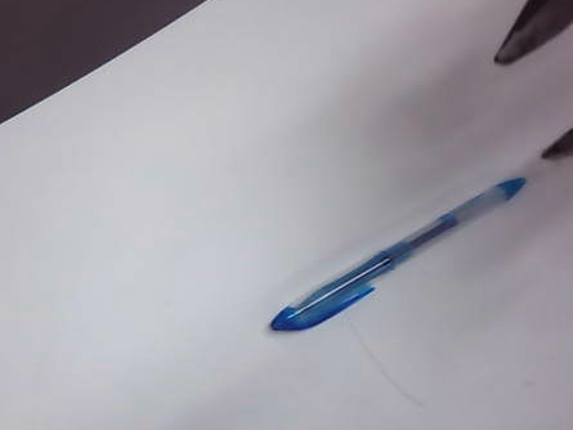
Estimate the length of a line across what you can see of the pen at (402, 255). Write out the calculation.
Physical size ≈ 14.9 cm
Opposite edges: (278, 330), (523, 184)
Size in the image = √((523 − 278)² + (330 − 184)²) = 285 px
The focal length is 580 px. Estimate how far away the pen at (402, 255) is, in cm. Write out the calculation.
Distance = focal length × physical size / size in the image = 580 × 14.9 / 285 = 30.3 cm
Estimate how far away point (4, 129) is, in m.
0.299
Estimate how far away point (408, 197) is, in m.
0.297
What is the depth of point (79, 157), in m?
0.296
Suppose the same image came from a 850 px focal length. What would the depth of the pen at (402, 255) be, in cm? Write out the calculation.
Distance = focal length × physical size / size in the image = 850 × 14.9 / 285 = 44.4 cm
